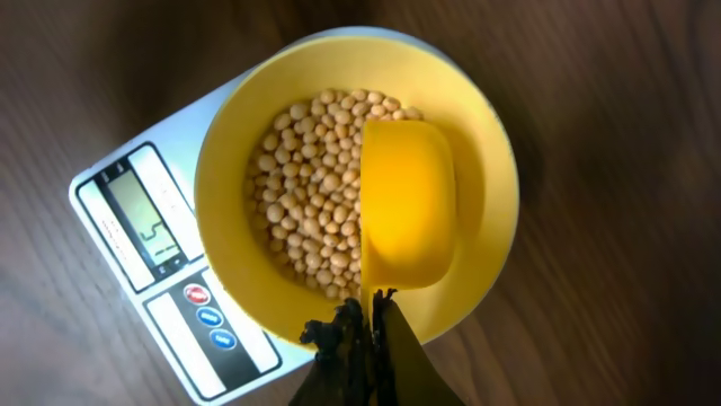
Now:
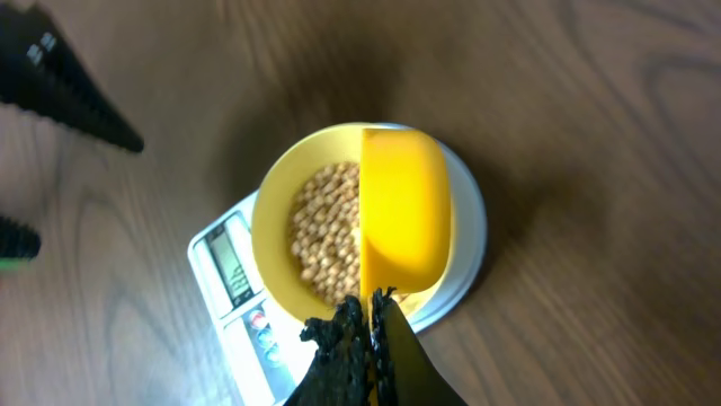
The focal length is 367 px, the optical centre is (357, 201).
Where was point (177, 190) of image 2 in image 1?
[28, 92]
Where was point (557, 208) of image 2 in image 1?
[568, 158]
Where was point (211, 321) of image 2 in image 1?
[121, 292]
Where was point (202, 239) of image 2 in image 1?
[90, 180]
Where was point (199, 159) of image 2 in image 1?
[64, 43]
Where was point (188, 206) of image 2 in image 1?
[56, 123]
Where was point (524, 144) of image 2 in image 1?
[544, 75]
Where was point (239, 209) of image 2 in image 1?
[151, 139]
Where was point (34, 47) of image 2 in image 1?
out of view
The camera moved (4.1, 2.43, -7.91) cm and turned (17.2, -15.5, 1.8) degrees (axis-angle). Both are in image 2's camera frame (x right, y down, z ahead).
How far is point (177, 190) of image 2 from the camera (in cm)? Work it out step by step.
In image 1: (28, 92)
Lens distortion: small
Corrected for the turn = (28, 92) rotated by (-17.2, 15.5, -1.8) degrees = (181, 221)
Parallax in y = 221 - 190 = 31 px
Pixels from centre = 221 - 201 = 20 px
Depth = (focal length * move down - pixels from centre * move ahead) / parallax = (367 * 2.43 - 20 * (-7.91)) / 31 = (891.81 - (-158.2)) / 31 = 1050.01 / 31 = 33.9 cm
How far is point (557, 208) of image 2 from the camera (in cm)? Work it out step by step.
In image 1: (568, 158)
Lens distortion: small
Corrected for the turn = (568, 158) rotated by (-17.2, 15.5, -1.8) degrees = (732, 263)
Parallax in x = 732 - 557 = 175 px
Pixels from centre = 732 - 357 = 375 px
Depth = (focal length * move right - pixels from centre * move ahead) / parallax = (367 * 4.1 - 375 * (-7.91)) / 175 = (1504.7 - (-2966.25)) / 175 = 4470.95 / 175 = 25.5 cm
